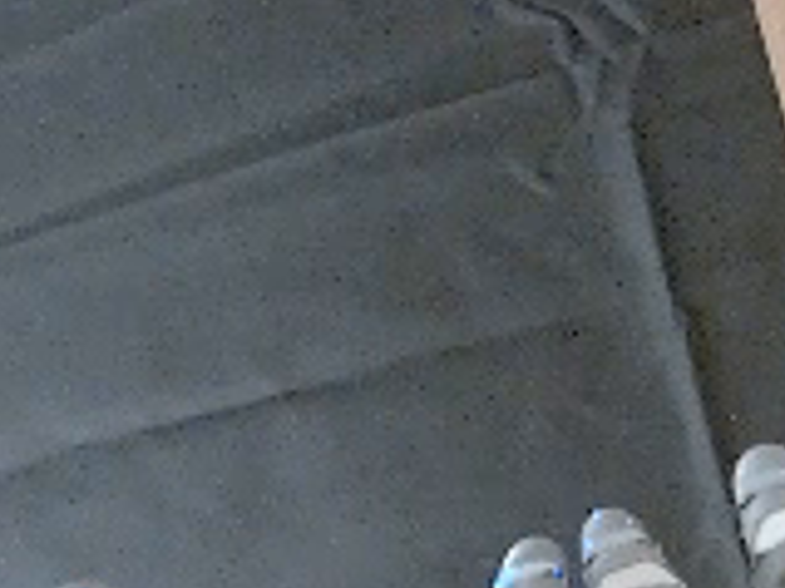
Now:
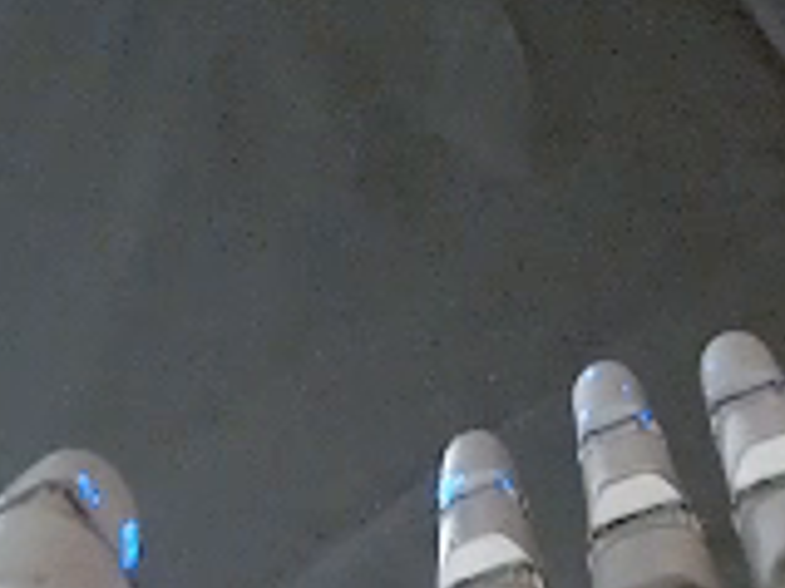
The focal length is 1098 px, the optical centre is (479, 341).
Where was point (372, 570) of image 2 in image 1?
[61, 87]
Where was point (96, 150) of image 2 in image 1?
out of view
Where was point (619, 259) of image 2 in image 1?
out of view
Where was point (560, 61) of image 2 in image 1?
out of view
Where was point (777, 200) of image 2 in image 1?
out of view
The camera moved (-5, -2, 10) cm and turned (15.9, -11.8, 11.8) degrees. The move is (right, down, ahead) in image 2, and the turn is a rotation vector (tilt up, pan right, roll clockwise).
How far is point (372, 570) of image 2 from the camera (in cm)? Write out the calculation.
In image 1: (61, 87)
Lens distortion: small, but non-square pixels can throw off triangulation
Depth ≈ 47.6 cm
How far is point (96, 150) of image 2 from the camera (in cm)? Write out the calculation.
In image 1: out of view, so can't triangulate
Depth ≈ 63.5 cm
